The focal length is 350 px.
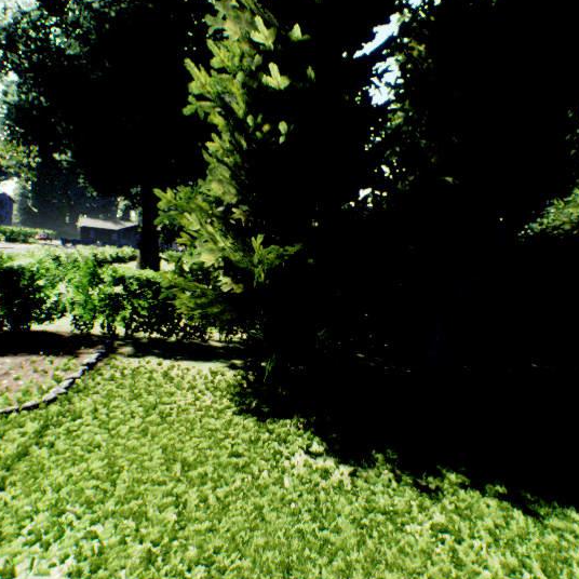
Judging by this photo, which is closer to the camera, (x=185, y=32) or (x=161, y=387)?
(x=161, y=387)

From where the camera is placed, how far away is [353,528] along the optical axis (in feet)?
10.5

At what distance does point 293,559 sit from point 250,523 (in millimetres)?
548

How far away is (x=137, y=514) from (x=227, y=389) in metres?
3.08

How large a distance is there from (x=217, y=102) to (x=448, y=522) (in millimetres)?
6797

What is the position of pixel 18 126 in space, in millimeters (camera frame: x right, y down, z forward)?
(-17102, -10251, 22593)

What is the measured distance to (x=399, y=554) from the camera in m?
2.96

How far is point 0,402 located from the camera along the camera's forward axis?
503 cm

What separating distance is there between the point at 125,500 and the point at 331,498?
205 centimetres

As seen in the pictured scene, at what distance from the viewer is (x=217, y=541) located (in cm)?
295

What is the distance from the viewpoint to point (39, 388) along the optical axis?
18.4 ft

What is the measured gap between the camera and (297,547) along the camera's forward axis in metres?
2.92

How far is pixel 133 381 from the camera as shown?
6186mm

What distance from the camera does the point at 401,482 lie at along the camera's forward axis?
401 centimetres

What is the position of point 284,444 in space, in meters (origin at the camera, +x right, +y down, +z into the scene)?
(-0.06, 2.08, 4.58)

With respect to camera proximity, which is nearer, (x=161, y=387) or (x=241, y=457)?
(x=241, y=457)

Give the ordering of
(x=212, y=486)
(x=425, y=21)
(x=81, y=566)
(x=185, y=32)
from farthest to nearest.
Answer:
(x=185, y=32) > (x=425, y=21) > (x=212, y=486) > (x=81, y=566)

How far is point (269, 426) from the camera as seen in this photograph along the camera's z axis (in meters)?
5.09

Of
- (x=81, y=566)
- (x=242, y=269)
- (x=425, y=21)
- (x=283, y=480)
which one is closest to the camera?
(x=81, y=566)

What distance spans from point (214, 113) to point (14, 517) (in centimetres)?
594

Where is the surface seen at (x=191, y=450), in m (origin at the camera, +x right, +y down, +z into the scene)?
(-1.20, 1.99, 4.24)

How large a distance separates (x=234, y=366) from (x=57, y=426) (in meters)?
3.54

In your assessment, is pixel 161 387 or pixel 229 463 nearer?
pixel 229 463
